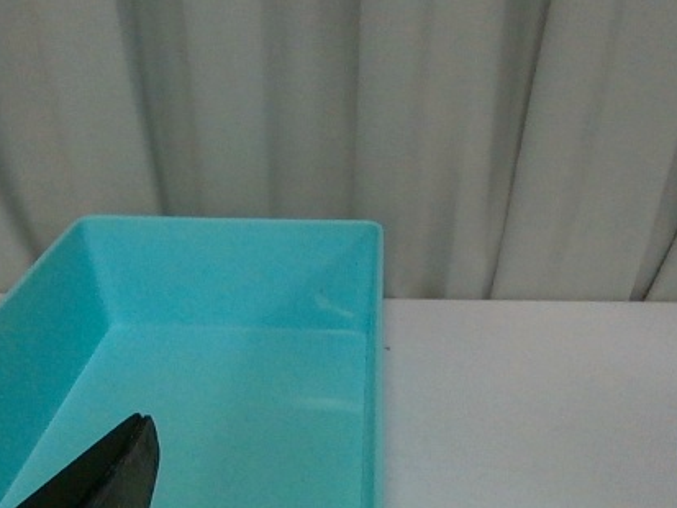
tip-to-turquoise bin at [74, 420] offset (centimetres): left 20.6, down 24.8, forward 27.5
